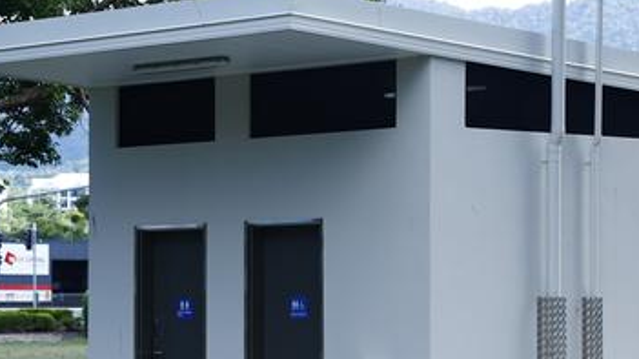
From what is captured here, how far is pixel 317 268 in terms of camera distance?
1878 cm

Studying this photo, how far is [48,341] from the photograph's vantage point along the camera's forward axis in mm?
72286

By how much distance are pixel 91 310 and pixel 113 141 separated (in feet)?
5.53

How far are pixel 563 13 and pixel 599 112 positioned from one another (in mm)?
985

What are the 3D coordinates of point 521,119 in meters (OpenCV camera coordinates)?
(1.83, -0.54, 18.89)

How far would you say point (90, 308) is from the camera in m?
20.0

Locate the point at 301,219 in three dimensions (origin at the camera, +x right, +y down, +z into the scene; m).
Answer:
(-0.16, 0.36, 18.80)

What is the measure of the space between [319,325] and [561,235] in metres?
2.36

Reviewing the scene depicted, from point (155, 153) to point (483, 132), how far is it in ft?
11.2

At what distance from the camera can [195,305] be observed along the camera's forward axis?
19.7 metres

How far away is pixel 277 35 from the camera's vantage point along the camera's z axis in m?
17.0

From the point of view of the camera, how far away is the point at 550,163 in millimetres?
18890

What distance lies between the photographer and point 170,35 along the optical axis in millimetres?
17548

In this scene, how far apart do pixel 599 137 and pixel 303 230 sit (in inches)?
113

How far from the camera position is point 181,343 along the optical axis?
19.8m

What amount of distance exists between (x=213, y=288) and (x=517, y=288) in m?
2.84

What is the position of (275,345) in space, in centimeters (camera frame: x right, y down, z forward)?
(-40, 152, 1908)

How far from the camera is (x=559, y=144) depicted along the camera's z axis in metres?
18.8
